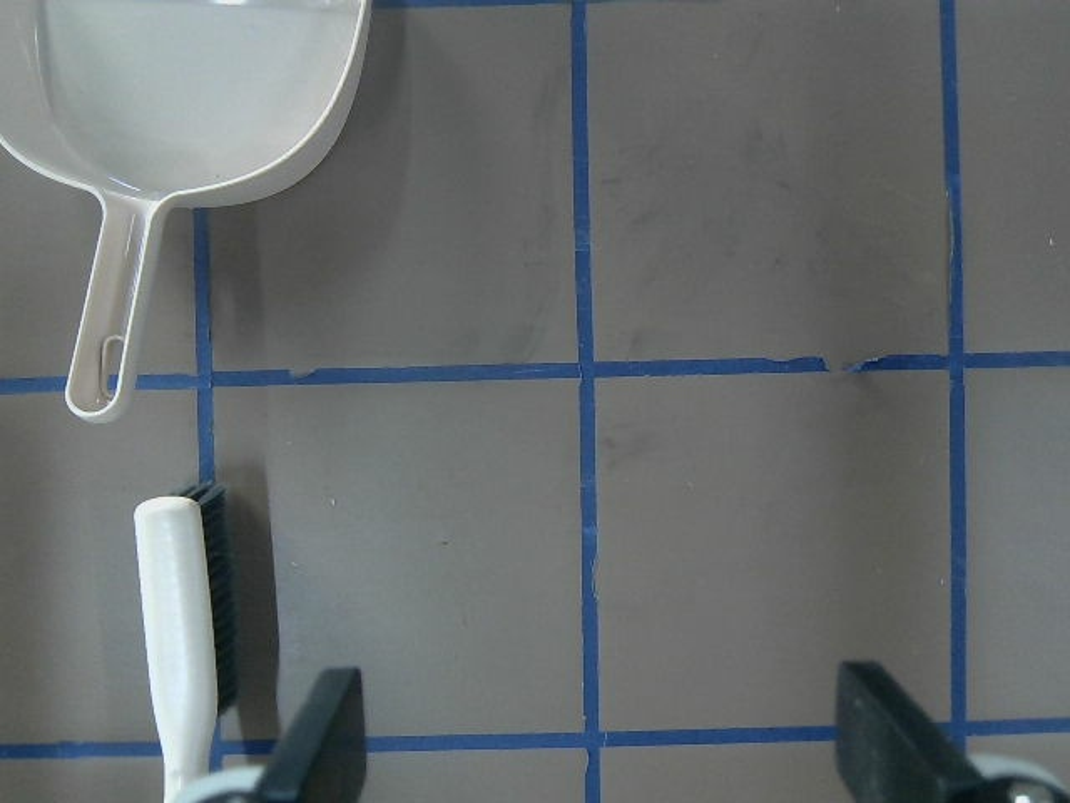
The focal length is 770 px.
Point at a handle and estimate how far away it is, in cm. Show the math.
Pixel: (127, 243)
Edges: (94, 420), (134, 199)
Size in the image = √((134 - 94)² + (420 - 199)²) = 225 px
True size ≈ 12.4 cm
Depth = focal length · true size / size in the image = 770 · 12.4 / 225 = 42.4 cm
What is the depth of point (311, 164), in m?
0.480
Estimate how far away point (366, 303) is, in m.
0.493
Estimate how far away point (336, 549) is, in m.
0.497
